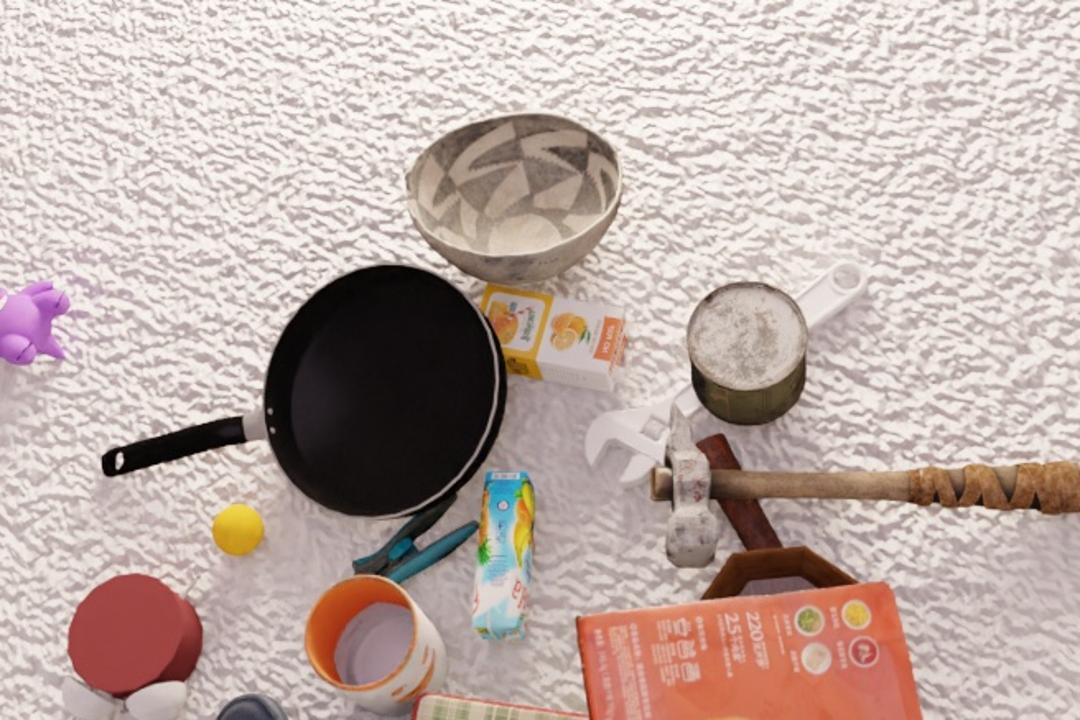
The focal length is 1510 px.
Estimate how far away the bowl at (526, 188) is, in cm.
123.9
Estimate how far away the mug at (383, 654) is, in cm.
109.5
